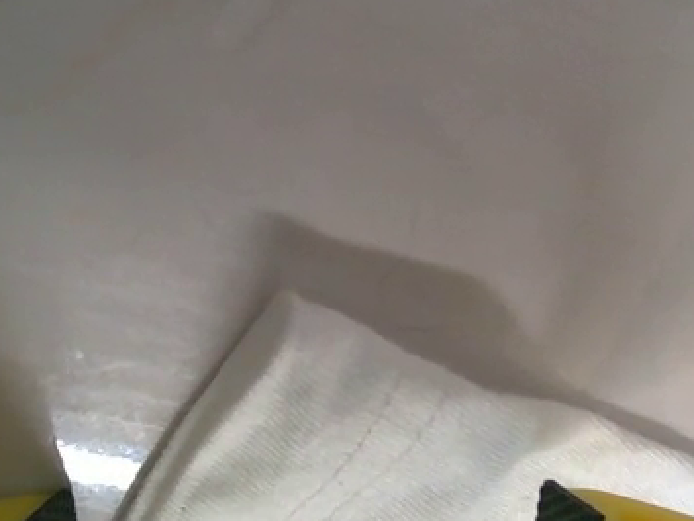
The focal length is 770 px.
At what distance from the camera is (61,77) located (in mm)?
69

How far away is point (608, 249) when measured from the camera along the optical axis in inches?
3.79

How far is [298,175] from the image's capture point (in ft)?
0.264

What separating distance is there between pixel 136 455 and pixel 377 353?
0.103 feet

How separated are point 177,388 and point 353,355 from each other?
2.1 cm

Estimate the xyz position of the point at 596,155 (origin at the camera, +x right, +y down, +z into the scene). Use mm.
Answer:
(28, -12, 90)

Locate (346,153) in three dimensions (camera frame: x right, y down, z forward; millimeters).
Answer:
(0, -11, 81)

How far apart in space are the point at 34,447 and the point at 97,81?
4.4cm

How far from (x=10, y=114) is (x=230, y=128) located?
2.1 cm

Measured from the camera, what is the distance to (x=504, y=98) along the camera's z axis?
0.083 meters

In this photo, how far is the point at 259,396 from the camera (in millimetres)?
92

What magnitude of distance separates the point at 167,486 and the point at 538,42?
0.067m

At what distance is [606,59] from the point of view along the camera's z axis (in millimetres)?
84

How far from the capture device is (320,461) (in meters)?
0.099

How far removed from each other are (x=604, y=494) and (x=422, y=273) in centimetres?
3.2

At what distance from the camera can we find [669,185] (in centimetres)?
9.4

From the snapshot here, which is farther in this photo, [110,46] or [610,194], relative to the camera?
[610,194]

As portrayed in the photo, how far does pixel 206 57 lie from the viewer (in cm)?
7.2

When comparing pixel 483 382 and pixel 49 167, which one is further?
pixel 483 382

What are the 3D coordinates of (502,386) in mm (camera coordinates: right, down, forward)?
(20, 16, 102)

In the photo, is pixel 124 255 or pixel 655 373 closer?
pixel 124 255
